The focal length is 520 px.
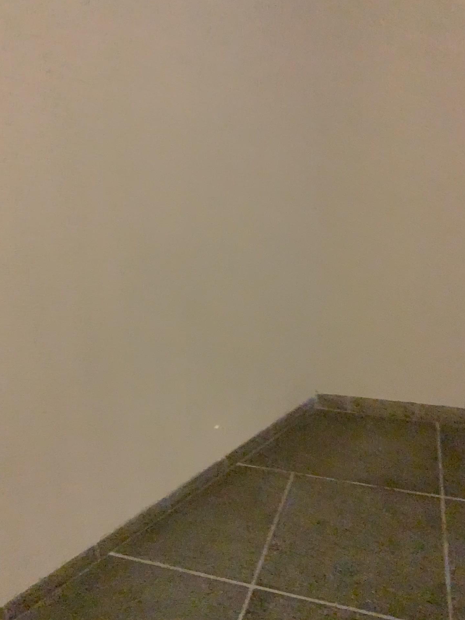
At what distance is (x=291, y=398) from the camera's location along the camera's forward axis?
2468 mm

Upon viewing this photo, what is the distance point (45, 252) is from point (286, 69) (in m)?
1.25

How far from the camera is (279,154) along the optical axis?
2.07 m

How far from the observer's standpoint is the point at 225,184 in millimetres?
1851

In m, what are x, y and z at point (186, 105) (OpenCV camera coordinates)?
(-0.15, -0.65, 1.65)

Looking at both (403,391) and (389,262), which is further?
(403,391)

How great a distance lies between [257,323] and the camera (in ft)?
7.04

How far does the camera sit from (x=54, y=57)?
1.29 m

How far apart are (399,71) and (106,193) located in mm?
1318

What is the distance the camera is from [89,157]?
4.63ft

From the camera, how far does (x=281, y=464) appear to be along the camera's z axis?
83.1 inches

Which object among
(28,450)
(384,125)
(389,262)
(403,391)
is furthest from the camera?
(403,391)

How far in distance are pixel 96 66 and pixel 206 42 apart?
0.45m

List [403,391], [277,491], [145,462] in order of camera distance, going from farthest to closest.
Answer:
[403,391] → [277,491] → [145,462]

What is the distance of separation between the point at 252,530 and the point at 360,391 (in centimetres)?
100

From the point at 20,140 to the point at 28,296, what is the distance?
388mm

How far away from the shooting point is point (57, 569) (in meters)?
1.59

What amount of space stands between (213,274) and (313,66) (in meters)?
0.97

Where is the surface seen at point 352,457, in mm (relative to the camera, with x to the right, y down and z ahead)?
(494, 606, 2140)

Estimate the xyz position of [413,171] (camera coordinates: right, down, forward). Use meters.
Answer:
(0.75, -0.57, 2.14)

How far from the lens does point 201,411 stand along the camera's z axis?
77.7 inches

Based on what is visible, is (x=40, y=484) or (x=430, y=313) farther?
(x=430, y=313)

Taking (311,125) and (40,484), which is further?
(311,125)
